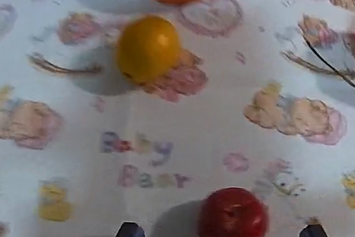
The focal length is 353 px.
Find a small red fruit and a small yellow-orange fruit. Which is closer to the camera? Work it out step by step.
Small red fruit: pixel (233, 222), depth ≈ 11.8 cm
Small yellow-orange fruit: pixel (147, 48), depth ≈ 14.0 cm
Depths: 11.8 < 14.0
Closer: small red fruit
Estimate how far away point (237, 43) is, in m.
0.176
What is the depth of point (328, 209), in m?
0.144
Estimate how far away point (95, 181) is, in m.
0.137
